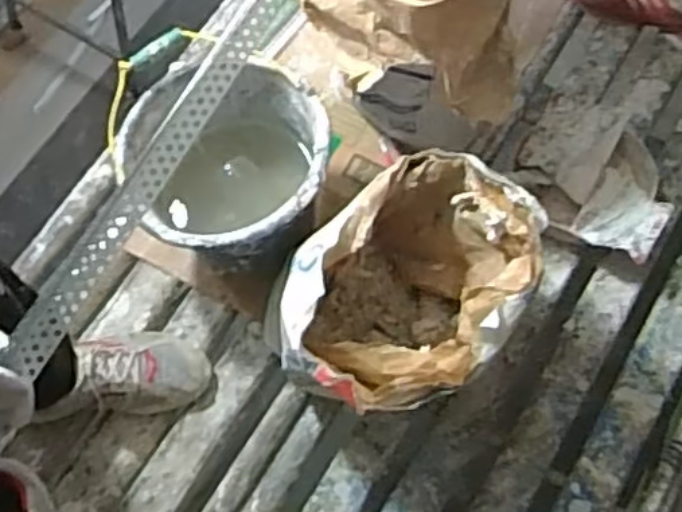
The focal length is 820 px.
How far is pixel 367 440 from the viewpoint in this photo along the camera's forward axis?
3.694 ft

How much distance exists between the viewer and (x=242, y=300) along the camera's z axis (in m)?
1.209

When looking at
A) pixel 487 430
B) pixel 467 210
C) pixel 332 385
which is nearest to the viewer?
pixel 332 385

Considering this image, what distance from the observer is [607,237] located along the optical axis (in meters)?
1.138

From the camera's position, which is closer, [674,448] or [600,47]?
[674,448]

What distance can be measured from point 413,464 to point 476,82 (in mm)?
517

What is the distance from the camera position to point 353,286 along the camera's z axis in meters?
1.172

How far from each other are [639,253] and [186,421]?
67.9 centimetres

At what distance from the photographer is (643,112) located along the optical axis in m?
1.283

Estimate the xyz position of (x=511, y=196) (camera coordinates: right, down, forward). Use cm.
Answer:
(20.3, -7.0, 96.8)

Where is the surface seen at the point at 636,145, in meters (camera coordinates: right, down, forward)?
(0.447, -0.167, 1.224)

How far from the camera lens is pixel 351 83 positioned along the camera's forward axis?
3.339ft

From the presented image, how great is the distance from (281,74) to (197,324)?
15.21 inches

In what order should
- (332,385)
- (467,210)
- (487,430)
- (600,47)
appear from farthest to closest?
(600,47)
(487,430)
(467,210)
(332,385)

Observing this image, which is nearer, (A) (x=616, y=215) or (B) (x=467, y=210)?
(B) (x=467, y=210)

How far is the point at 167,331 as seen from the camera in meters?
1.190

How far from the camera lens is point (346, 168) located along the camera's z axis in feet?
4.190

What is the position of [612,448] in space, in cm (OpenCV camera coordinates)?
(36.8, 26.0, 110.4)

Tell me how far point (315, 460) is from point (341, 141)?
487 millimetres

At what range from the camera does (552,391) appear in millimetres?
1143

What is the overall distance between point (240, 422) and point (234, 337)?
4.75 inches

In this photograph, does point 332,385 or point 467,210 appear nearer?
point 332,385

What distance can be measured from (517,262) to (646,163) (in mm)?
379
